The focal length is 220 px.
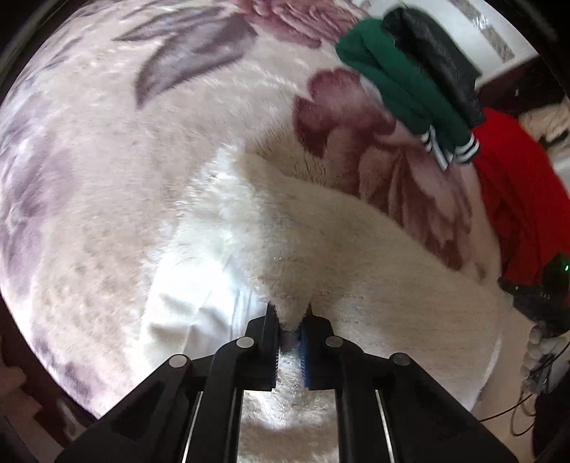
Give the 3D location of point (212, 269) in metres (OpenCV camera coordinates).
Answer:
(-0.049, 0.019, 0.139)

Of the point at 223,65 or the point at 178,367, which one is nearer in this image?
the point at 178,367

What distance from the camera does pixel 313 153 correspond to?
0.190 m

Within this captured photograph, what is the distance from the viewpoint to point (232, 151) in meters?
0.159

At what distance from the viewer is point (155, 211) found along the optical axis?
133 mm

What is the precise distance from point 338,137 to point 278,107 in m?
0.070

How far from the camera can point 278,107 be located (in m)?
0.185

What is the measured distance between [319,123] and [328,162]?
0.047 m

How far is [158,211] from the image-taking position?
133 mm

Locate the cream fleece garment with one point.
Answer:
[356,249]

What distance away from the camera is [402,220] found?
22.2 cm

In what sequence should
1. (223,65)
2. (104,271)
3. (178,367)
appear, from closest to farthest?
1. (178,367)
2. (104,271)
3. (223,65)

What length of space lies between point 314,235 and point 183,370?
12.1cm

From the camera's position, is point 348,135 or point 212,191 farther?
point 348,135

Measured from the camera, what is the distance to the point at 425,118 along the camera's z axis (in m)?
0.256

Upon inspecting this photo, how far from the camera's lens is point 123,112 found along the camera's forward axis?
128mm

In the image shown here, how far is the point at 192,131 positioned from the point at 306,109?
11.7 cm

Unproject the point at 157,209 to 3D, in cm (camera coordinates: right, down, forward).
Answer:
(-9.0, -2.2, 13.3)
